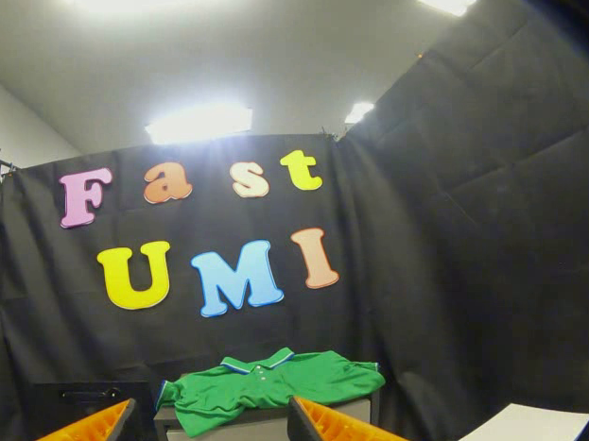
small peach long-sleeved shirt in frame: No
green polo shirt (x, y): x=267, y=384
